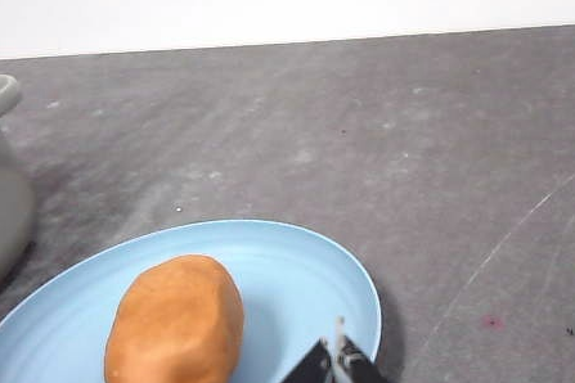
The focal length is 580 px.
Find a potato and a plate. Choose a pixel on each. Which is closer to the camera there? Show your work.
Potato: pixel (174, 339), depth ≈ 23.3 cm
Plate: pixel (41, 357), depth ≈ 30.4 cm
Compare the depths: 23.3 < 30.4
Answer: potato
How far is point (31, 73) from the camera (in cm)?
80.3
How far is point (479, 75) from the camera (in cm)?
59.4
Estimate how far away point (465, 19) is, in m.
0.724
